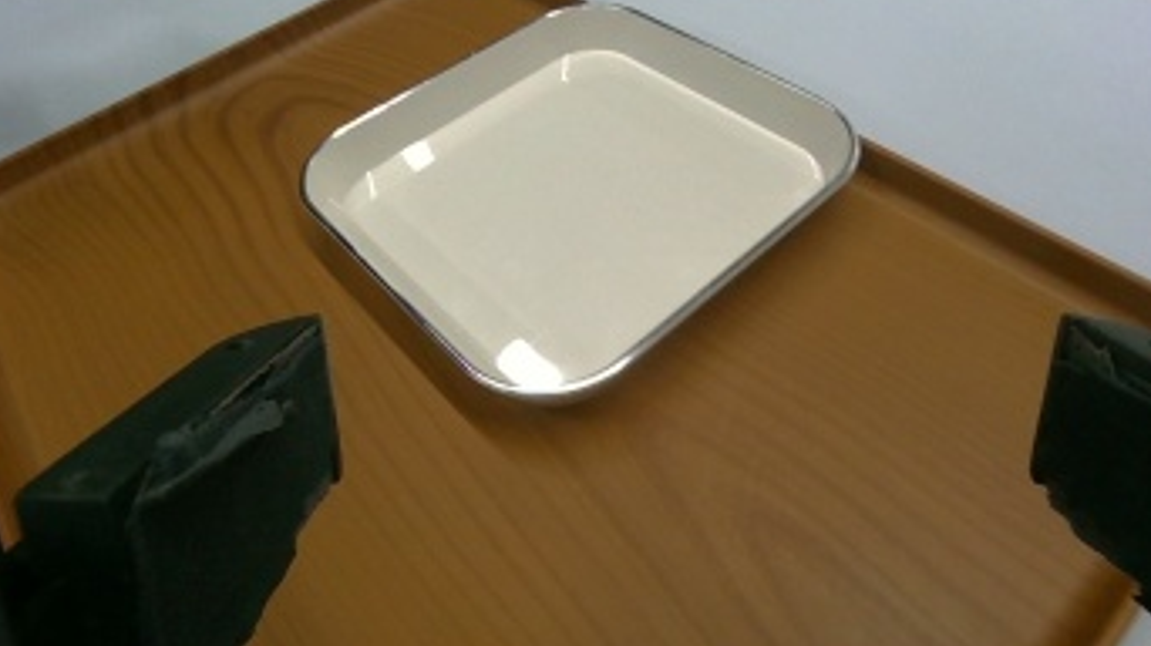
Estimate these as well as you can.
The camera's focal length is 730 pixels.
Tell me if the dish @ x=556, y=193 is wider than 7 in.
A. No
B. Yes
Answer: A. No
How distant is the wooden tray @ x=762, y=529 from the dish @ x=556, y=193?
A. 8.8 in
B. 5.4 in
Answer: B. 5.4 in
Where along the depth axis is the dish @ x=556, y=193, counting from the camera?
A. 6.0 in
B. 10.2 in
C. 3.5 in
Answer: B. 10.2 in
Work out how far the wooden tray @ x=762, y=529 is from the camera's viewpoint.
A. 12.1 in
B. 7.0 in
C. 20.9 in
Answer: B. 7.0 in
